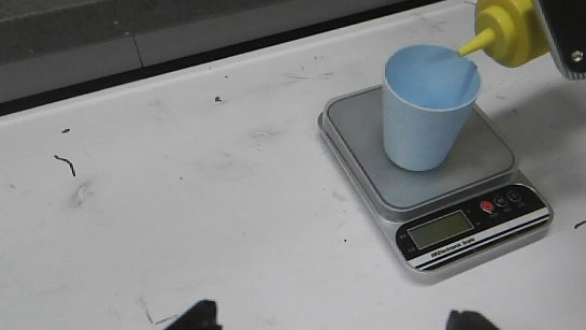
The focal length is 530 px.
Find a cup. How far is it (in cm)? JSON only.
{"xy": [431, 84], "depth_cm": 44.4}
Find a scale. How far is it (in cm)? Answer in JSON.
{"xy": [457, 215], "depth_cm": 44.9}
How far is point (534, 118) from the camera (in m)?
0.557
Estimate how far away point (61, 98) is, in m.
0.537
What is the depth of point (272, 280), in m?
0.428
